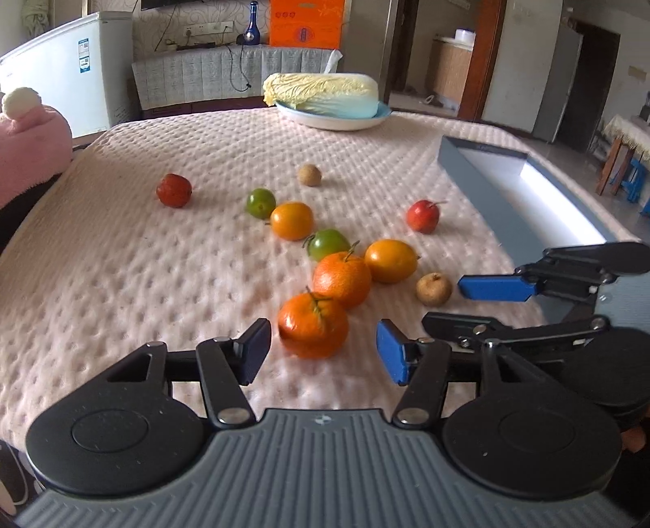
Depth of the point at (x=219, y=167) minus depth of the point at (x=319, y=378), in mm?
Roughly 174 mm

Tell me if the point at (x=511, y=126) is beyond 1000 mm from the camera.
Yes

Estimate depth: the point at (x=498, y=315). Use mm.
Roughly 201 mm

depth from camera for the point at (x=151, y=394)
Use mm.
Roughly 61 mm

